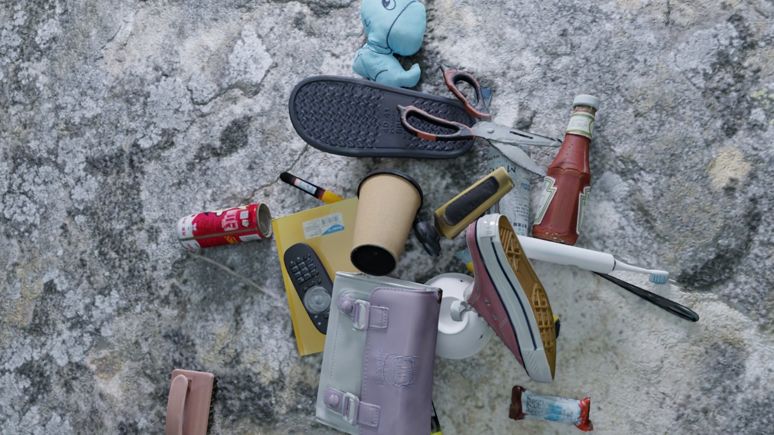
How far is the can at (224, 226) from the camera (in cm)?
83.3
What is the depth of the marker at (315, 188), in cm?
83.5
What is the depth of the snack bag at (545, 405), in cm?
71.2
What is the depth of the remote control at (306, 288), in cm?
78.4
